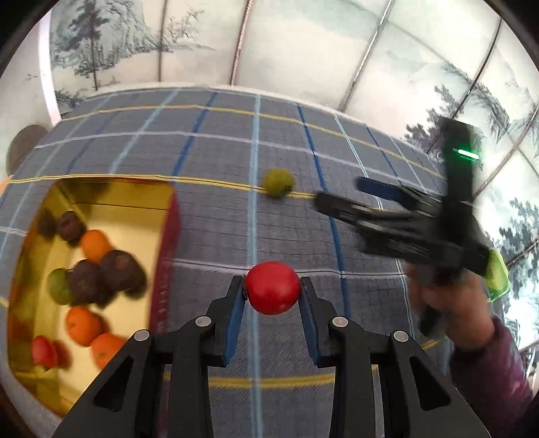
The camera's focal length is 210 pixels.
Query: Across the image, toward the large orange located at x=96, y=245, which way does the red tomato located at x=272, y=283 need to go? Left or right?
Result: Left.
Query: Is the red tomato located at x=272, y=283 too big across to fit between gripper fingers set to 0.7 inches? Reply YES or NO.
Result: YES.
